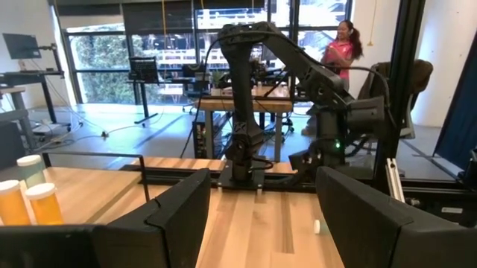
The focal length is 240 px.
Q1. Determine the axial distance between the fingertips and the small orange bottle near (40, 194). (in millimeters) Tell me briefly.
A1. 135 mm more.

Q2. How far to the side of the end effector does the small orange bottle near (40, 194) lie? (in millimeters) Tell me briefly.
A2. 238 mm left or so.

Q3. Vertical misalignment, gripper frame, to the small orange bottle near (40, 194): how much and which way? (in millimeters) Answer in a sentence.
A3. Jog 99 mm down.

